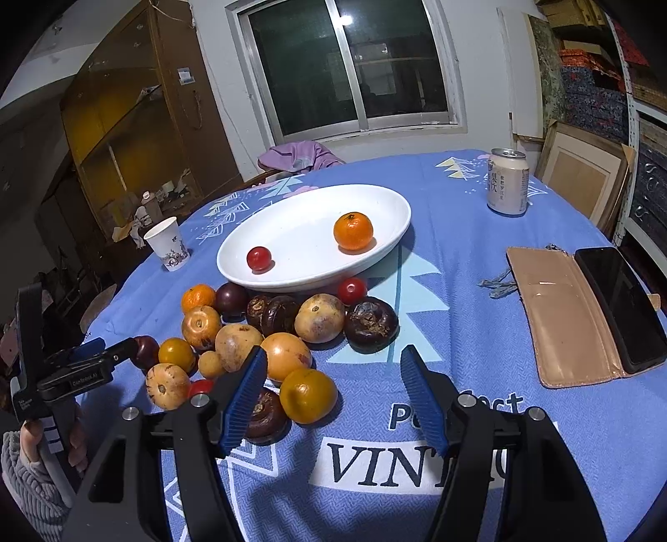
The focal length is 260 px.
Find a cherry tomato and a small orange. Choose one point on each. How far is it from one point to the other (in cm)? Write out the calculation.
Cherry tomato: pixel (259, 259), depth ≈ 29.2 cm
Small orange: pixel (353, 231), depth ≈ 27.5 cm
Difference in the image plane ≈ 11.3 cm
Depth difference = 29.2 - 27.5 = 1.7 cm
Distance = √(difference in the image plane² + depth difference²) = √(11.3² + 1.7²) = 11.4 cm
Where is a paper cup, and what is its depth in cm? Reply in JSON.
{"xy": [167, 244], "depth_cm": 37.9}
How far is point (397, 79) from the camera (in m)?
1.085
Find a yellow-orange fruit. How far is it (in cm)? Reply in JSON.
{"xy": [309, 395], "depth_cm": 14.5}
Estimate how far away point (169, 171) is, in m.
1.373
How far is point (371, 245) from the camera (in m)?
0.297
